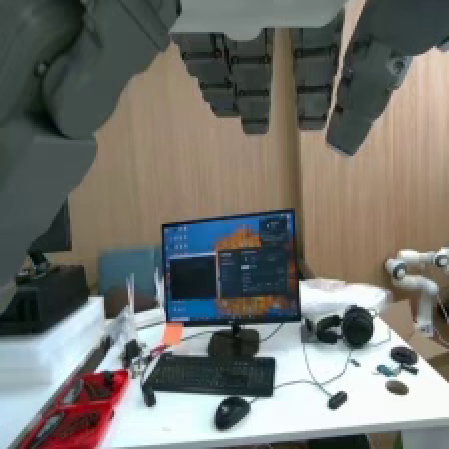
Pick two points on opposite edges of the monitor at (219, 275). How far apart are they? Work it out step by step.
Real size ≈ 53.7 cm
Edge pixels: (165, 279), (297, 270)
Size in pixels = √((297 − 165)² + (279 − 270)²) = 132 px
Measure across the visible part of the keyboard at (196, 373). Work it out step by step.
Real size ≈ 43.2 cm
Edge pixels: (153, 372), (273, 377)
Size in pixels = √((273 − 153)² + (377 − 372)²) = 120 px
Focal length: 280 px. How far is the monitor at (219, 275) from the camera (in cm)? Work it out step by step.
Distance = focal length × real size / size in pixels = 280 × 53.7 / 132 = 113.9 cm
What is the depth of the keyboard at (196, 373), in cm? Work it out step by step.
Distance = focal length × real size / size in pixels = 280 × 43.2 / 120 = 100.8 cm
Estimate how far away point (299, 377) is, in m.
0.904
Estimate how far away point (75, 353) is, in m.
1.154
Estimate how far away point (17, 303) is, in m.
1.032
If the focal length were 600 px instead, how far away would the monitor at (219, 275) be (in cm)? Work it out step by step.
Distance = focal length × real size / size in pixels = 600 × 53.7 / 132 = 244.1 cm
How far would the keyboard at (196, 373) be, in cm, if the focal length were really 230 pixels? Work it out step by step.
Distance = focal length × real size / size in pixels = 230 × 43.2 / 120 = 82.8 cm
